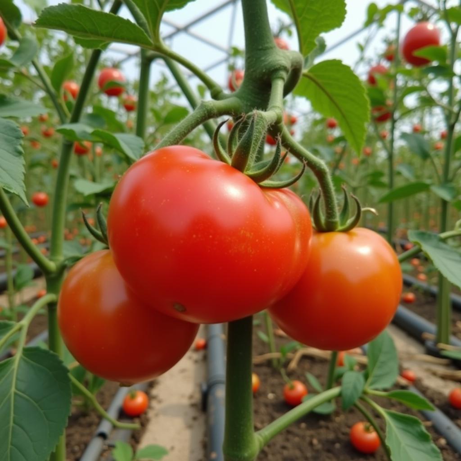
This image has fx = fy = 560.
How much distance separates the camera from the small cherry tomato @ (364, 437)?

588 millimeters

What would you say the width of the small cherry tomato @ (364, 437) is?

36 millimeters

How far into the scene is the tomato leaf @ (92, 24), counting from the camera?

263 millimeters

